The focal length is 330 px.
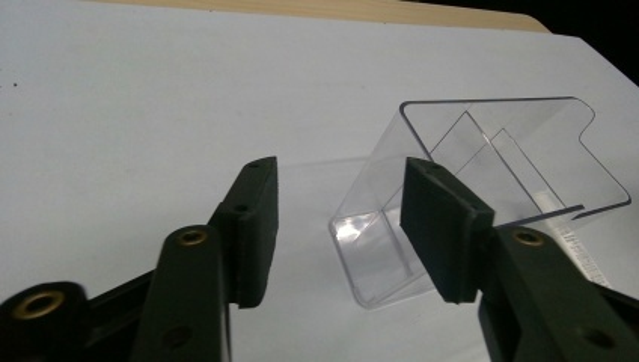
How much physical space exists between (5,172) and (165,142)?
3.21 inches

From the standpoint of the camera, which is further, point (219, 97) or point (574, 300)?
point (219, 97)

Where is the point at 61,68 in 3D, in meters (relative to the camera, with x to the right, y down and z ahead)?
(-0.180, -0.078, 0.225)

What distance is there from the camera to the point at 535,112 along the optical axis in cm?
17.8

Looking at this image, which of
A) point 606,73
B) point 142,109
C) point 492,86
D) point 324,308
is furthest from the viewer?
point 606,73

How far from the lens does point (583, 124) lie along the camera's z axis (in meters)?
0.179

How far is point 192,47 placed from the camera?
0.273m

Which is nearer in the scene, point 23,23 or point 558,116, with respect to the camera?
point 558,116

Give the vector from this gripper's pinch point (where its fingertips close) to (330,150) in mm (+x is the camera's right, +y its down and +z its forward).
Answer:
(-1, -26, 137)

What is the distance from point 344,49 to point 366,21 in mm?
74

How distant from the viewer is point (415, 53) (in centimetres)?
36.4

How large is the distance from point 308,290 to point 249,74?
7.16 inches

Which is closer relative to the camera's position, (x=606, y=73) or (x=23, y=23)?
(x=23, y=23)

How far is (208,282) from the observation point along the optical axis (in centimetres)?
5.9

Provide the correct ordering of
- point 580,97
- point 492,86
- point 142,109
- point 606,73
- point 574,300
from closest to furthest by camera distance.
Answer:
point 574,300 → point 142,109 → point 492,86 → point 580,97 → point 606,73

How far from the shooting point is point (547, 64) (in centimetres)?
44.7

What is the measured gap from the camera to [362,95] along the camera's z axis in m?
0.296

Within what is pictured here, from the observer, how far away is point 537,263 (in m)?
0.063

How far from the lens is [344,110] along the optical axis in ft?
0.912

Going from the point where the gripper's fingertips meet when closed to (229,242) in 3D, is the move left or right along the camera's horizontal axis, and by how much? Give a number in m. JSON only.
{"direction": "left", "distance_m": 0.031}

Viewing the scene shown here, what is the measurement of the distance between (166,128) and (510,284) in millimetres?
218

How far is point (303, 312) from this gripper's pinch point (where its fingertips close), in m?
0.097

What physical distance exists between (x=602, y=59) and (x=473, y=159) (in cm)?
54.5

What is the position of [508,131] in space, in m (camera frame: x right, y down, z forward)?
(0.106, -0.028, 0.183)

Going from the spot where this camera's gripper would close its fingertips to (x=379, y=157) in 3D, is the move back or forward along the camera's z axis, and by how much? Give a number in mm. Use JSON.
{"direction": "forward", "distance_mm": 42}

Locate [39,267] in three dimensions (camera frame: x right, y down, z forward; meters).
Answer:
(-0.135, 0.042, 0.156)

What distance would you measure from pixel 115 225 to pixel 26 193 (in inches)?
1.94
